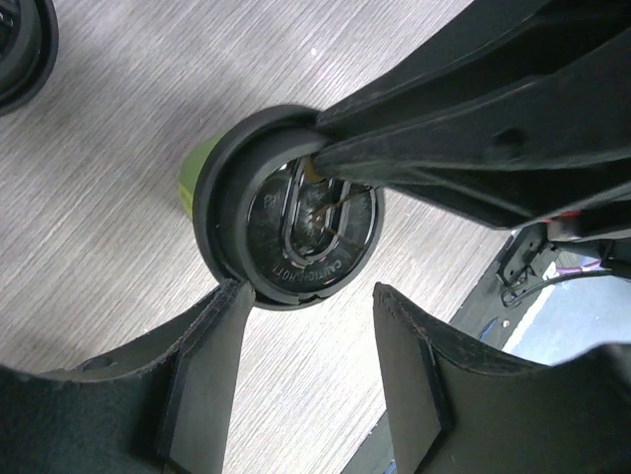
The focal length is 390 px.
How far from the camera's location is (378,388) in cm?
38.2

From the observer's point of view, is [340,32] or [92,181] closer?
[92,181]

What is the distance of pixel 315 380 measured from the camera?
34.0 centimetres

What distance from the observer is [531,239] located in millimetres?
436

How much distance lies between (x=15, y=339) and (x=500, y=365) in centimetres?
26.0

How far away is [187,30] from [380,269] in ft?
0.764

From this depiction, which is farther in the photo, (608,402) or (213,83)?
(213,83)

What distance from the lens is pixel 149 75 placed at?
22.6cm

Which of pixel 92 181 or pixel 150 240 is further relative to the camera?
pixel 150 240

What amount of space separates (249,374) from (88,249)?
0.150 meters

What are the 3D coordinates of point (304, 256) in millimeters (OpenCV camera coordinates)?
(-4, 8, 161)

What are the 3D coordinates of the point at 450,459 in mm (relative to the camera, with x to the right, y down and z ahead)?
(25, 41, 72)

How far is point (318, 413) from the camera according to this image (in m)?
0.351

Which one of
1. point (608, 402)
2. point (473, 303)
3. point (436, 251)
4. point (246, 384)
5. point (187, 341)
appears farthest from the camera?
point (473, 303)

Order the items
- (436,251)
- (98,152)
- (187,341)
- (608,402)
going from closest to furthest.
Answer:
1. (608,402)
2. (187,341)
3. (98,152)
4. (436,251)

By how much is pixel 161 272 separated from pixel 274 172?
14.7 cm

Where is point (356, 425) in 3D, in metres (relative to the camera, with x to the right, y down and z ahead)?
(0.040, 0.184, 0.379)

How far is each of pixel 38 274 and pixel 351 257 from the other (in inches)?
7.13

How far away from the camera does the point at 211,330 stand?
9.9 centimetres

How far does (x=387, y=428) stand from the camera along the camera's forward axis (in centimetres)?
40.2

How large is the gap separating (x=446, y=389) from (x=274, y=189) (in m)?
0.099

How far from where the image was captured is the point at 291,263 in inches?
6.27

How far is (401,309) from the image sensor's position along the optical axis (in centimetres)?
10.8
